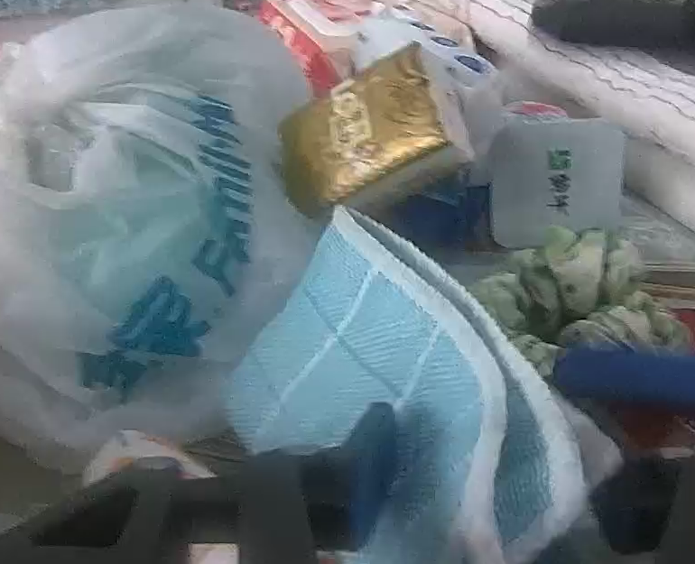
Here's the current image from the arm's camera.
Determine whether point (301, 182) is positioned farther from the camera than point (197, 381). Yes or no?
Yes
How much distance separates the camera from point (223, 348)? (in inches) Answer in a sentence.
Point (223, 348) appears at a camera distance of 9.1 inches.
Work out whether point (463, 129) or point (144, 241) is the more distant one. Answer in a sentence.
Of point (463, 129) and point (144, 241), the one sitting further away is point (463, 129).
